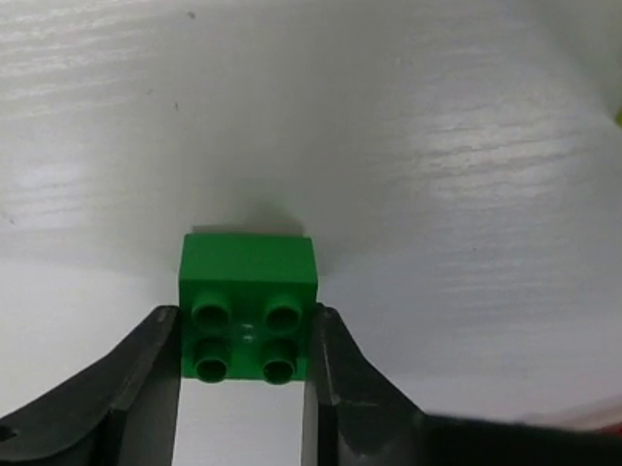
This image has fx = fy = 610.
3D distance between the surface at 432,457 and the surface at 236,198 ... 4.7 in
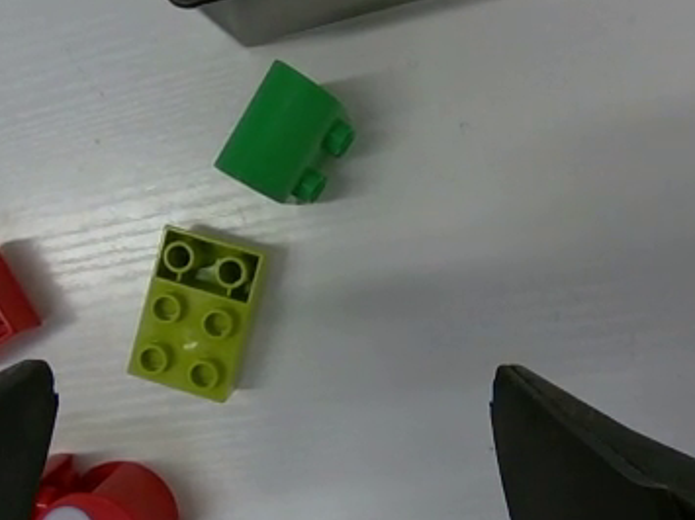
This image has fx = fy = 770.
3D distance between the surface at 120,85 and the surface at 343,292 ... 3.8 in
